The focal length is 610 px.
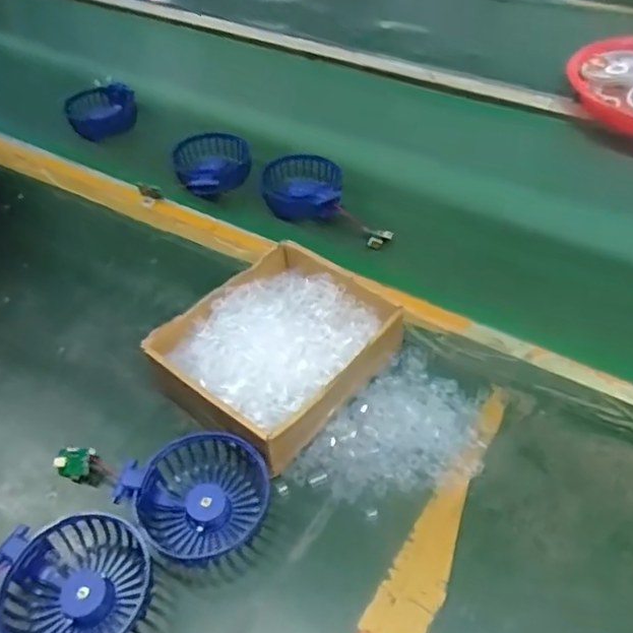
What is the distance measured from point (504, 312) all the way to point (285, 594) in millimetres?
621

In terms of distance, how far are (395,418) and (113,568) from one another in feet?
0.734

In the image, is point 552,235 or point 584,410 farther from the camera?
point 552,235

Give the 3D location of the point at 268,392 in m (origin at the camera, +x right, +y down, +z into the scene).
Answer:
(-0.034, 0.054, 0.432)

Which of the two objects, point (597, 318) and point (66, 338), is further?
point (597, 318)

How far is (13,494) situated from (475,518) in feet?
1.105

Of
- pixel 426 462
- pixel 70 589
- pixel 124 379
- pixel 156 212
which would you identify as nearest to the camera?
pixel 70 589

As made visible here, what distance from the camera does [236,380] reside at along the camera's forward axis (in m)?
0.444

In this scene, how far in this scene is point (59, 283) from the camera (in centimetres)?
57.7

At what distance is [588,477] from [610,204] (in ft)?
1.691

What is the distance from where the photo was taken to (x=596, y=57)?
0.831 meters

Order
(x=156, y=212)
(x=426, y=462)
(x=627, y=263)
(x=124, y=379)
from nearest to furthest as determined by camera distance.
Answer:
1. (x=426, y=462)
2. (x=124, y=379)
3. (x=156, y=212)
4. (x=627, y=263)

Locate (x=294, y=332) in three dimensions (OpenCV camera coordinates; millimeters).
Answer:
(-18, 13, 480)

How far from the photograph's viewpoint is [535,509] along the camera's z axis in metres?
0.417

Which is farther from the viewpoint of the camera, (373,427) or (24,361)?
(24,361)

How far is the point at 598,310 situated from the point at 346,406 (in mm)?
538

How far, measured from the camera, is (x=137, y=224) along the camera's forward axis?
0.659m

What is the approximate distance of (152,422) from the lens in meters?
0.482

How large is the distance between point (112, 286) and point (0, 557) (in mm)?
261

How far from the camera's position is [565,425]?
45.8 cm

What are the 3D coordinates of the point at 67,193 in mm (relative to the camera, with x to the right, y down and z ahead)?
(-277, -137, 680)

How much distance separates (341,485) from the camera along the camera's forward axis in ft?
1.441

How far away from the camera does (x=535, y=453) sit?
444mm
